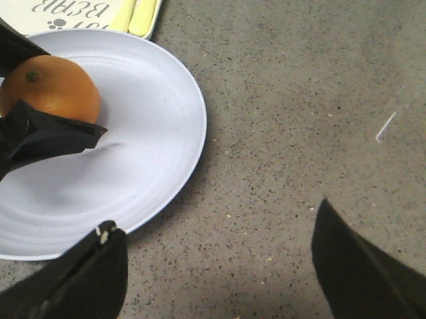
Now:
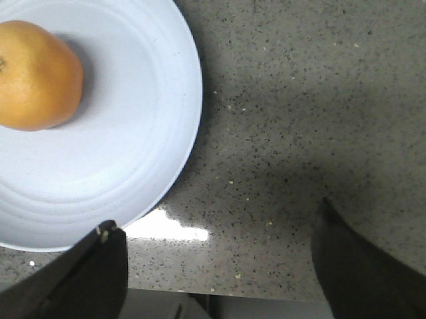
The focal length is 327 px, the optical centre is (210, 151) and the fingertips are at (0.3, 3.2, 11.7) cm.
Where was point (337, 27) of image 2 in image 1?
[313, 103]
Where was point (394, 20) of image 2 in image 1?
[356, 101]
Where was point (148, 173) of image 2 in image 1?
[147, 198]
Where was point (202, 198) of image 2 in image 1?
[198, 230]
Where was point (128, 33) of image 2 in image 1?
[143, 94]
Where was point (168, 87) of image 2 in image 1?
[173, 131]
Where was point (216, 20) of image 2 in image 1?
[216, 93]
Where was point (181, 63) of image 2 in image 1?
[187, 113]
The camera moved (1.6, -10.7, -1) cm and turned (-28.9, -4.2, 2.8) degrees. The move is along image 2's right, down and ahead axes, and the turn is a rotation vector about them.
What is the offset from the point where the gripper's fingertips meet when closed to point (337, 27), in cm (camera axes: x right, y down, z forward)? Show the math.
Match in image 1: (313, 103)
Lens distortion: small
Without the rotation = (313, 103) rotated by (28.9, 4.2, -2.8) degrees = (363, -111)
Parallax in y = -111 - 27 = -138 px
Pixels from centre = -111 - 151 = -262 px
Depth = (focal length * move down - pixels from centre * move ahead) / parallax = (327 * (-10.7) - (-262) * (-1)) / (-138) = (-3498.9 - 262) / (-138) = -3760.9 / (-138) = 27.3 cm
Right of the camera ≈ 10.4 cm
Down from the camera ≈ -10.2 cm
From the fingertips = (right, down, depth) - fingertips = (10.4, -10.2, 27.3) - (0.3, 3.2, 11.7) = (10.1, -13.4, 15.6) cm
Is that point where the fingertips would close? no
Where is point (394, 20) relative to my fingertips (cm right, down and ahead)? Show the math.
Match in image 1: (356, 101)
Lens distortion: small
Without the rotation = (356, 101) rotated by (28.9, 4.2, -2.8) degrees = (421, -119)
Parallax in y = -119 - 20 = -139 px
Pixels from centre = -119 - 151 = -270 px
Depth = (focal length * move down - pixels from centre * move ahead) / parallax = (327 * (-10.7) - (-270) * (-1)) / (-139) = (-3498.9 - 270) / (-139) = -3768.9 / (-139) = 27.1 cm
Right of the camera ≈ 15.0 cm
Down from the camera ≈ -10.7 cm
From the fingertips = (right, down, depth) - fingertips = (15.0, -10.7, 27.1) - (0.3, 3.2, 11.7) = (14.7, -13.9, 15.4) cm
Is that point where the fingertips would close? no
